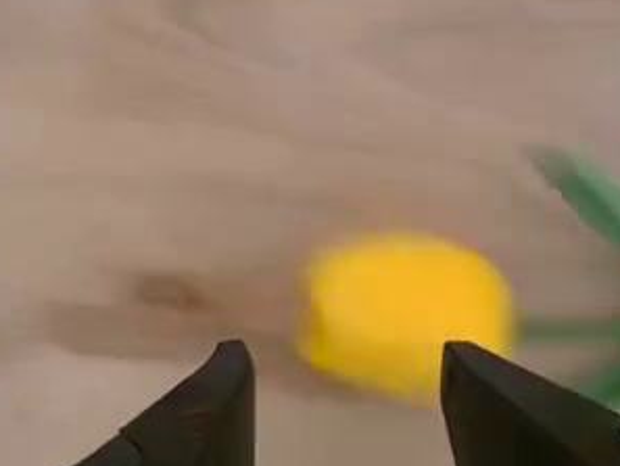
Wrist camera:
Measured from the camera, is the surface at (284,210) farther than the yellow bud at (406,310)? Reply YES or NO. YES
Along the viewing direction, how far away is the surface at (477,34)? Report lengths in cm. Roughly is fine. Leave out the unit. 16
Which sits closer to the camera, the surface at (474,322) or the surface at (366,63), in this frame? surface at (474,322)
